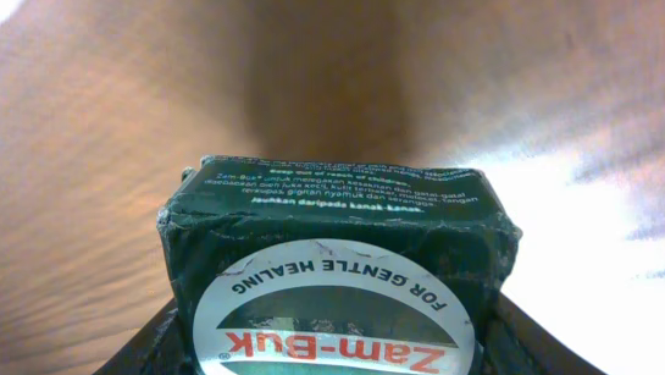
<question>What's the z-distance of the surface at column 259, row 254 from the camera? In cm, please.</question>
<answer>6.7cm</answer>
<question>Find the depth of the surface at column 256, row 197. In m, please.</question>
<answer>0.071m</answer>
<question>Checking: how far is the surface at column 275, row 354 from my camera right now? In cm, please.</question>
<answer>7.6cm</answer>
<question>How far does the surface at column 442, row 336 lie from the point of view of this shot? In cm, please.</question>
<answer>7.3cm</answer>
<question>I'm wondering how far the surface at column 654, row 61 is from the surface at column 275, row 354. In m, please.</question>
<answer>0.122m</answer>
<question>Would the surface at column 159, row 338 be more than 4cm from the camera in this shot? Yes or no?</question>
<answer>Yes</answer>
